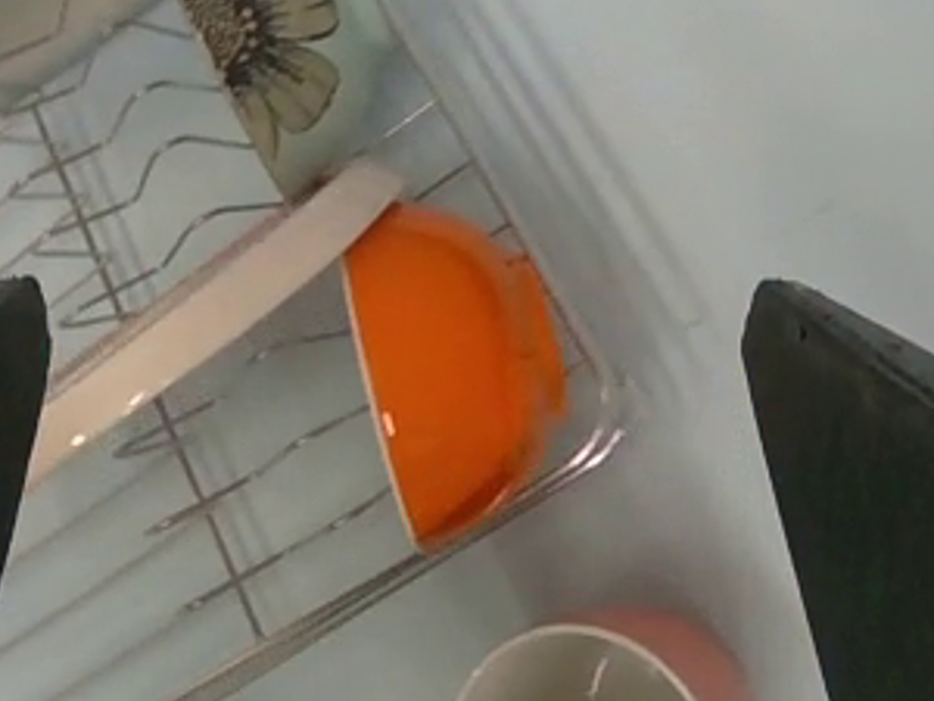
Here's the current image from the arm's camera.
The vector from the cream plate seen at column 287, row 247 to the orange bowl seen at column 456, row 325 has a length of 5.4cm.
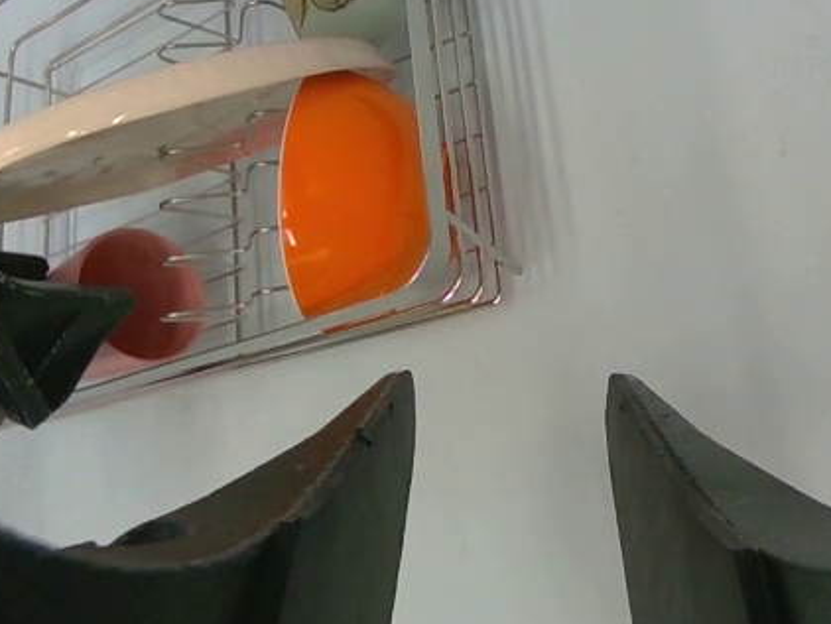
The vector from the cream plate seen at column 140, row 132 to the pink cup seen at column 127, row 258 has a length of 16.5cm.
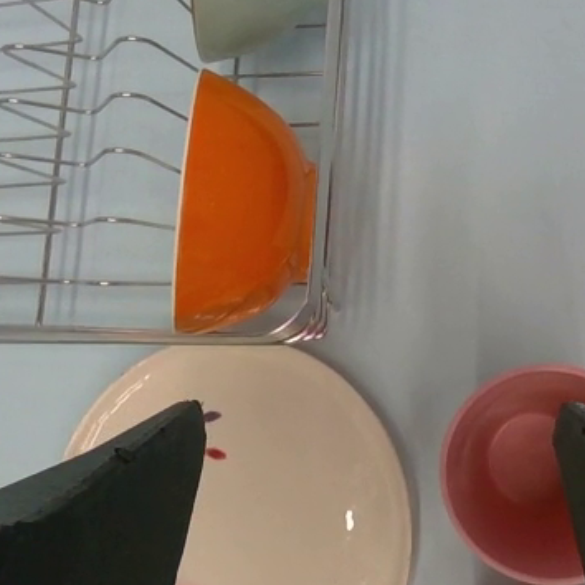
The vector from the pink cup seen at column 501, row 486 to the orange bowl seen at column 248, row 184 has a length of 19.1cm.
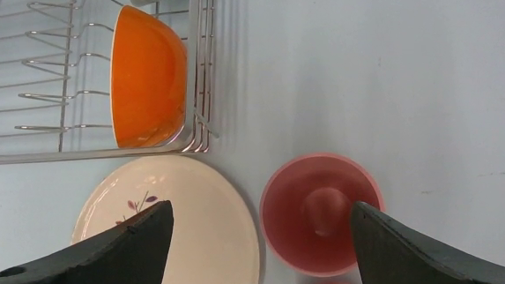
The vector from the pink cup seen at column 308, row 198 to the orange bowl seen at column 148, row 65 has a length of 17.5cm.
